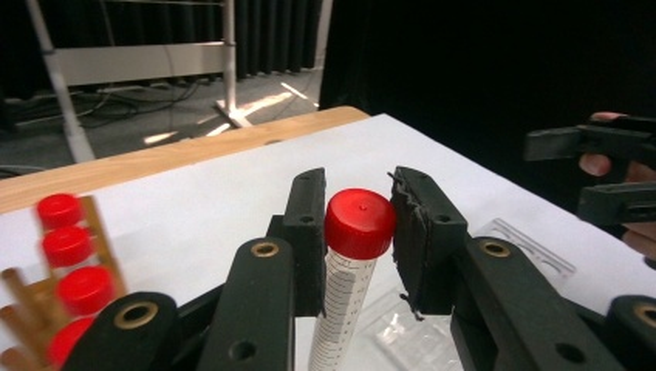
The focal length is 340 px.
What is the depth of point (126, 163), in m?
0.465
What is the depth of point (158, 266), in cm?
31.3
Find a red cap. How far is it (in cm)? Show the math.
Pixel: (361, 217)
Edges: (360, 189), (360, 258)
Apparent size = 258 − 189 = 69 px
Actual size ≈ 1.9 cm
Depth = focal length × actual size / apparent size = 340 × 1.9 / 69 = 9.4 cm
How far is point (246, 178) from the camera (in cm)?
44.6
